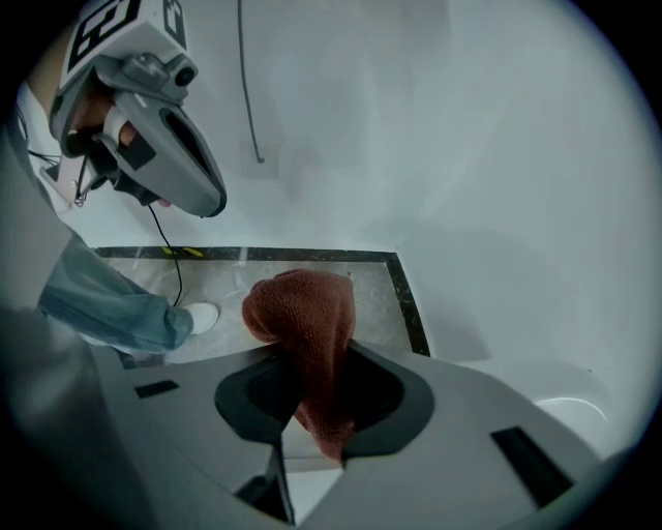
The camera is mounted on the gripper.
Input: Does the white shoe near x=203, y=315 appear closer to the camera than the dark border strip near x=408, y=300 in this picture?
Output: Yes
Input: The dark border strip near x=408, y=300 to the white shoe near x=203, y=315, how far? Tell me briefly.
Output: Just about 79.1 centimetres.
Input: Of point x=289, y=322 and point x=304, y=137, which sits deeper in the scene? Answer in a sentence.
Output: Point x=304, y=137 is deeper.
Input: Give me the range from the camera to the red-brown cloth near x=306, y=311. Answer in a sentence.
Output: That's 8.3 centimetres.
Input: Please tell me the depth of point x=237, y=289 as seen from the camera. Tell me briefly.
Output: Around 51.9 centimetres.
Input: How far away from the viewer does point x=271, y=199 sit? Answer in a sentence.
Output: I'd say 39.7 centimetres.
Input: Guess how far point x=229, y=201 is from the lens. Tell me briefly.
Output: Depth: 36.5 centimetres.
